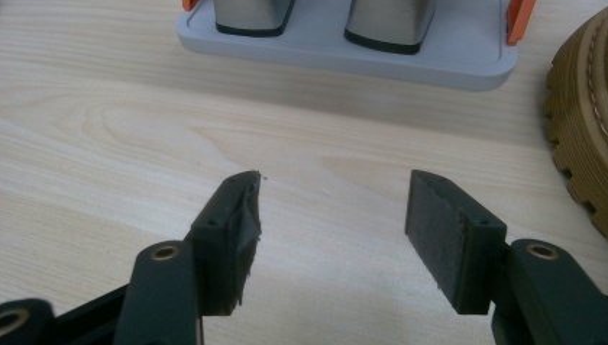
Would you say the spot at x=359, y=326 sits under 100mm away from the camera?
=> no
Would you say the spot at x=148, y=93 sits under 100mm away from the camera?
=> no
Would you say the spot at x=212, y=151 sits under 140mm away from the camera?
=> no
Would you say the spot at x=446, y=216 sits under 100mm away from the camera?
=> yes
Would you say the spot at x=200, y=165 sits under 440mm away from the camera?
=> yes
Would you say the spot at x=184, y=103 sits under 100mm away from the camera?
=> no
